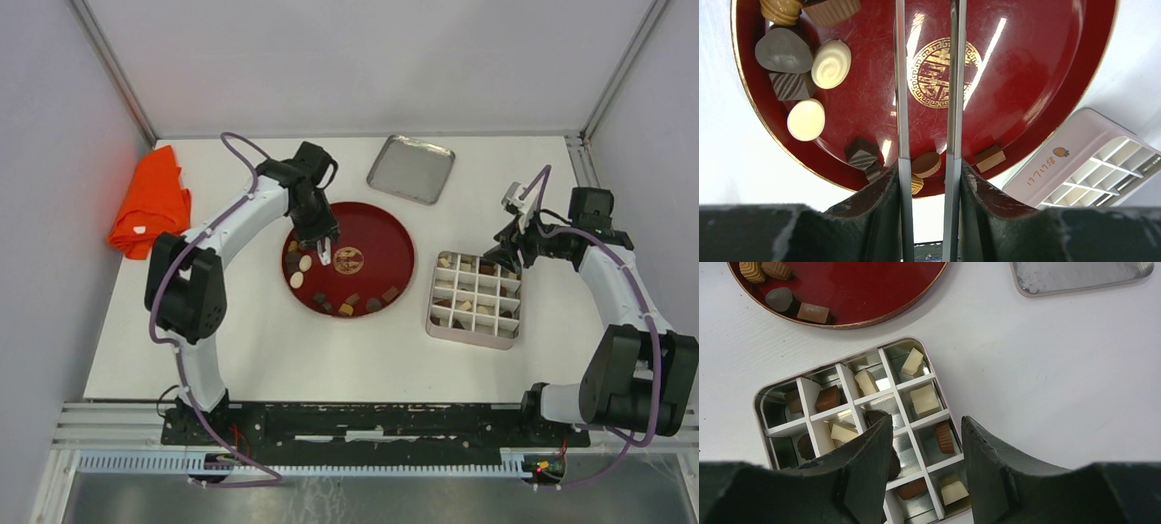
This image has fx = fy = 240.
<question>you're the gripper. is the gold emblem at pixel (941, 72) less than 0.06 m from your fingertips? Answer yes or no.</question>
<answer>No</answer>
